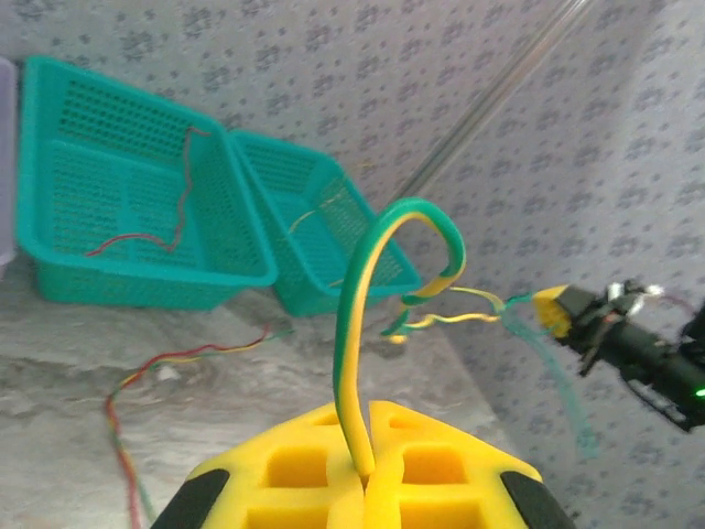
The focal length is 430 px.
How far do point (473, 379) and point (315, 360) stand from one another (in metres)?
0.450

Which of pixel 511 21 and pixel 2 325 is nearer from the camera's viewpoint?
pixel 2 325

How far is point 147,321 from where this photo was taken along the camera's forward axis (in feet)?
1.644

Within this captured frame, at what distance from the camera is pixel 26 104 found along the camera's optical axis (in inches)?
18.49

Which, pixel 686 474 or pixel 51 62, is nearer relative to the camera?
pixel 51 62

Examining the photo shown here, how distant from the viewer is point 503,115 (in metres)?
0.936

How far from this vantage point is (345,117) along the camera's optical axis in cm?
83.6

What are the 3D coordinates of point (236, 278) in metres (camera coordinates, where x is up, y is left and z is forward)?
(-0.015, 0.136, 0.484)

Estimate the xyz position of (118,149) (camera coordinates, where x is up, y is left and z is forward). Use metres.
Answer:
(0.174, 0.360, 0.645)

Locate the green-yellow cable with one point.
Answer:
(344,331)

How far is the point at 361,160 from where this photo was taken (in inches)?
37.27

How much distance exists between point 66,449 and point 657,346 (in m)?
0.584

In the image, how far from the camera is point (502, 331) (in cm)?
89.6

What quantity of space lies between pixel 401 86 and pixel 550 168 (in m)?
0.337

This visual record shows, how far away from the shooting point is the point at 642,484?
70.4 centimetres

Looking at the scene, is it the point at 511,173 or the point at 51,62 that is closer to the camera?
the point at 51,62

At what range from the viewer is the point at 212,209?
644 millimetres

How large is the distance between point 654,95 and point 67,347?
94.2 centimetres
